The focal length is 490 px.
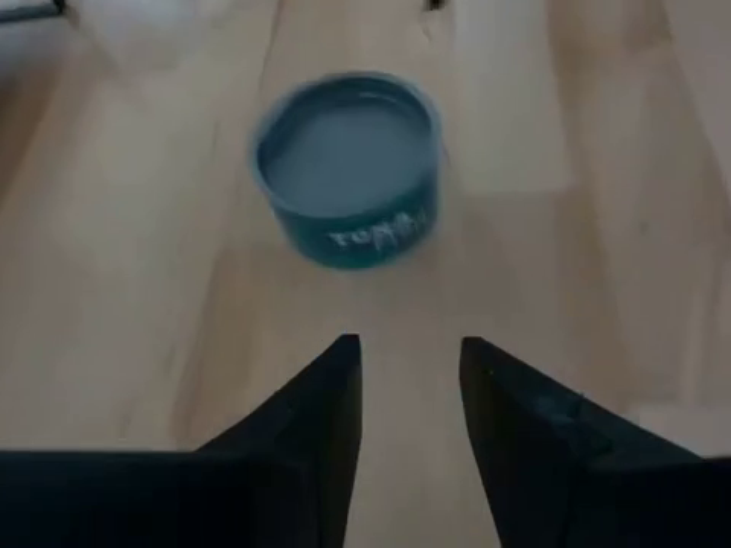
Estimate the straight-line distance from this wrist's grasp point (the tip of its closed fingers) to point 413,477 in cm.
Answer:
5.1

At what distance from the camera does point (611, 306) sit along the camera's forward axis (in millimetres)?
157

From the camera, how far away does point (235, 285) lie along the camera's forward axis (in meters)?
0.185

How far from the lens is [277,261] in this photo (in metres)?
0.187

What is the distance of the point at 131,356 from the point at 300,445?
139 mm

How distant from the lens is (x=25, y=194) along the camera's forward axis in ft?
0.743

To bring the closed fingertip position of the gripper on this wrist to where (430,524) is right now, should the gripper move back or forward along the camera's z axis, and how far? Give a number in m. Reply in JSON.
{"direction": "forward", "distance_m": 0.027}

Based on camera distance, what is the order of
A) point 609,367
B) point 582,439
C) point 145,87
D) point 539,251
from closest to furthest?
point 582,439 → point 609,367 → point 539,251 → point 145,87

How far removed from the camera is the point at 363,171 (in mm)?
167

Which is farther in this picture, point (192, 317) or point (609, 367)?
point (192, 317)

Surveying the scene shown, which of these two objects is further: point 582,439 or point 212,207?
point 212,207

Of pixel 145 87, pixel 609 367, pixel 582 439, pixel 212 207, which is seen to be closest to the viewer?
pixel 582 439

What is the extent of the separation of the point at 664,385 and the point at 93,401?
0.607ft

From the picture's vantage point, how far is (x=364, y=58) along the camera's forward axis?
236 mm

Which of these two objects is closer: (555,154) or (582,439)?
(582,439)

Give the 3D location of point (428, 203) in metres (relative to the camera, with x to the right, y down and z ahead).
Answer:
(0.022, -0.024, 0.169)

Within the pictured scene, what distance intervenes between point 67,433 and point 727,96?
0.274 m

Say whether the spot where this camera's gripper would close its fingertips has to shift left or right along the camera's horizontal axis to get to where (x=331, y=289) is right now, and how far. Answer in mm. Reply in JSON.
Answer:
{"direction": "left", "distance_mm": 24}

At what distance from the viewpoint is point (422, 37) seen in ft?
0.778

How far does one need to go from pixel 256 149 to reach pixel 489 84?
11.0 centimetres

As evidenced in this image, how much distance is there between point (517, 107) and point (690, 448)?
14.1 cm

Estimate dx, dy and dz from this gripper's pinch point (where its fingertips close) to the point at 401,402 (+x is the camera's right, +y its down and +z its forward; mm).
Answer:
(-1, 20, 45)

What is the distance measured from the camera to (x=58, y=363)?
7.11 inches

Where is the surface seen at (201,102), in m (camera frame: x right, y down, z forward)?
(-0.079, -0.083, 0.239)

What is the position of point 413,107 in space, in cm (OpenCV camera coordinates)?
(1.7, -5.9, 17.4)

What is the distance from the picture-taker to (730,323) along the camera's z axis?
0.148 metres

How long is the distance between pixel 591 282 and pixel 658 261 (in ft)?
0.078
